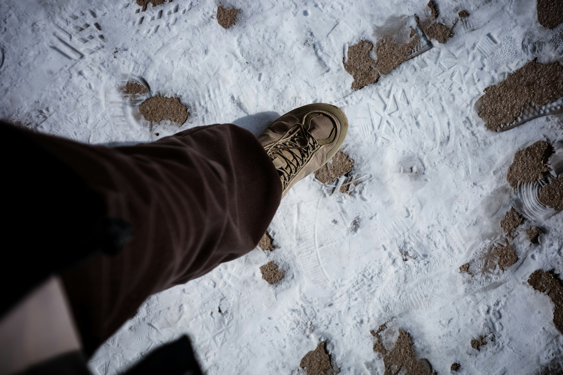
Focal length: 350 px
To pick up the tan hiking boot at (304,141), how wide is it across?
about 102 mm
